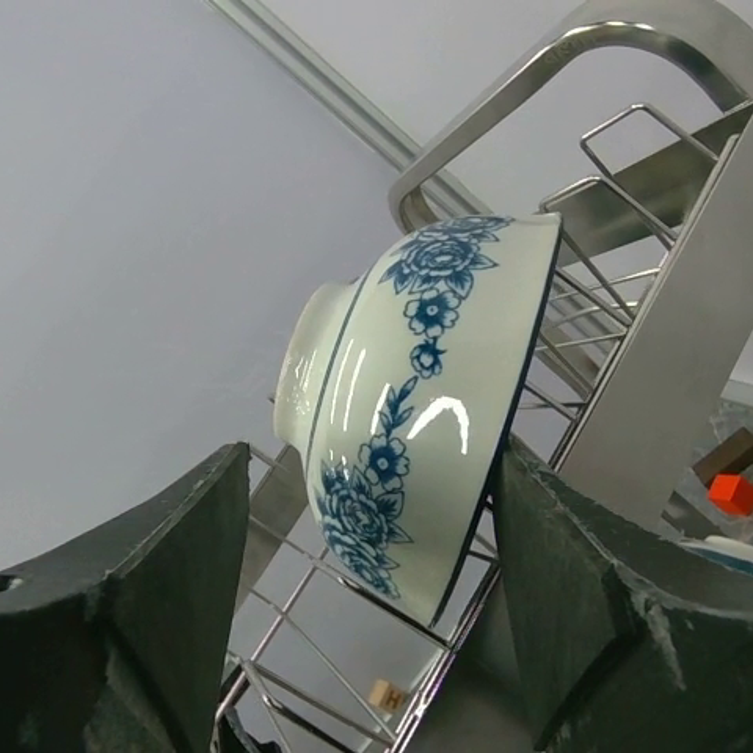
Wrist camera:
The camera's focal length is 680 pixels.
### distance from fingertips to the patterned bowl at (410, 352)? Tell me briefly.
Looks like 25 millimeters.

